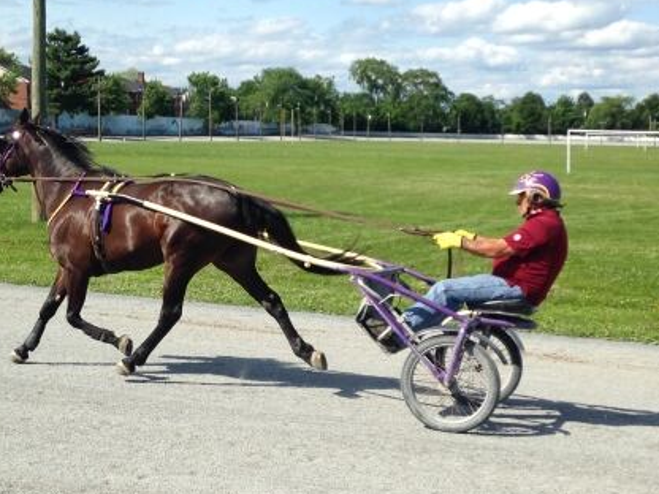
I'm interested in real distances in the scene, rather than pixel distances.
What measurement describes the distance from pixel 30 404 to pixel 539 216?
387cm

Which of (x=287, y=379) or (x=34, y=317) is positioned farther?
(x=34, y=317)

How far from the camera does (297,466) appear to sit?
6.74 meters

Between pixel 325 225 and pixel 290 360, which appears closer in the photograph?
pixel 290 360

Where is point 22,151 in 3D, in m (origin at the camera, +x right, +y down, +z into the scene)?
(-2.88, -0.90, 10.26)

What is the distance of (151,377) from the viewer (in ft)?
30.2

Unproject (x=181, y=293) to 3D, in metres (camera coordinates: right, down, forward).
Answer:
(-1.23, 0.39, 9.20)

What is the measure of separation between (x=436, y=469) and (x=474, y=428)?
102 cm

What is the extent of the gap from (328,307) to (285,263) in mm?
5237

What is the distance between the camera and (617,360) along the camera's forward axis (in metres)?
11.1

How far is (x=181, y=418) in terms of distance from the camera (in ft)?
25.5

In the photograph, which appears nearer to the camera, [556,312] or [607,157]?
[556,312]

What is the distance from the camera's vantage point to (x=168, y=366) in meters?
9.76

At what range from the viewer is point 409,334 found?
7927mm

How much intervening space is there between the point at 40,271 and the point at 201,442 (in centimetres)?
1076

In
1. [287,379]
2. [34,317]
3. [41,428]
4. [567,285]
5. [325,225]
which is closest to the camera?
[41,428]

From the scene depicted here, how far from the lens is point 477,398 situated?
7851mm

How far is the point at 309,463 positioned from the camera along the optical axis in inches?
268

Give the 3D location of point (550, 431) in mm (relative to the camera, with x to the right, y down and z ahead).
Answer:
(1545, 1295, 7914)

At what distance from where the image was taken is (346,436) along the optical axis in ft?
24.6

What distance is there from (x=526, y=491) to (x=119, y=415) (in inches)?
116

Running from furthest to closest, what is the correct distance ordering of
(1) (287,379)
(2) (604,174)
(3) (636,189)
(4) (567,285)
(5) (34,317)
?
(2) (604,174) > (3) (636,189) > (4) (567,285) > (5) (34,317) > (1) (287,379)

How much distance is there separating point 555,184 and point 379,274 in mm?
1437
